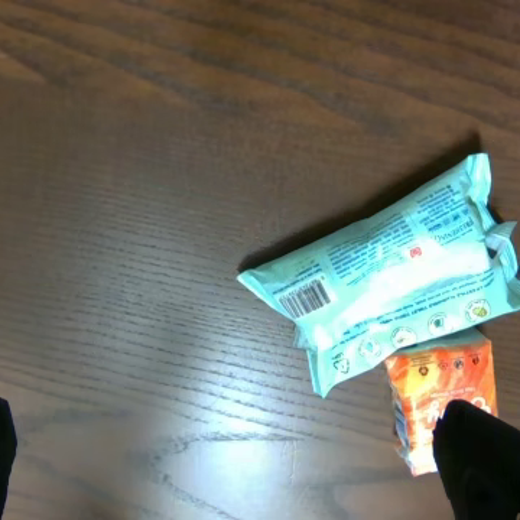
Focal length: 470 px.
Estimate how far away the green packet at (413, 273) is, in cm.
23.3
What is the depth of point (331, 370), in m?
0.250
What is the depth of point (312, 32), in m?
0.223
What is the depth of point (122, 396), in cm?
28.3
